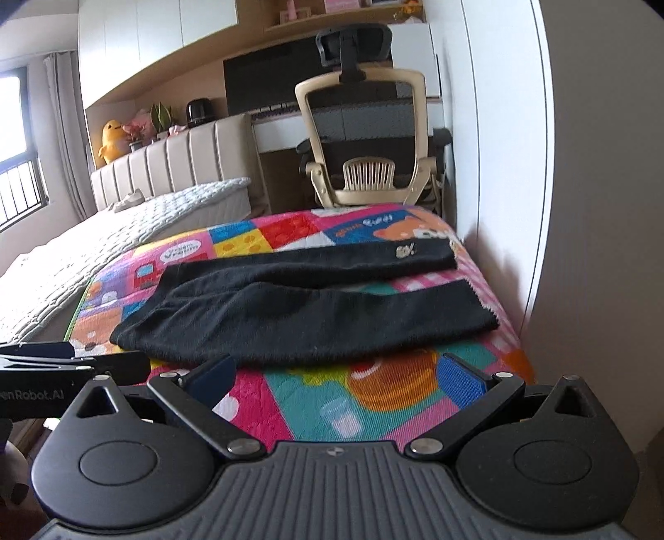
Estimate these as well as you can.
Tell me how far into the scene the spot at pixel (303, 55) sits, measured from the camera.
About 1.43 meters
Please tell me the depth of the spot at pixel (120, 61) as seen from the camera.
About 1.25 meters
distance camera the spot at pixel (255, 178)
About 1.47 meters
The spot at pixel (428, 338) closer than the spot at pixel (283, 54)? Answer yes or no.
Yes
Compute the norm of the vector from the spot at pixel (120, 61) to the spot at pixel (255, 178).
About 1.36 meters
Figure out whether the spot at pixel (371, 30) or the spot at pixel (551, 378) is nearer the camera.
The spot at pixel (551, 378)
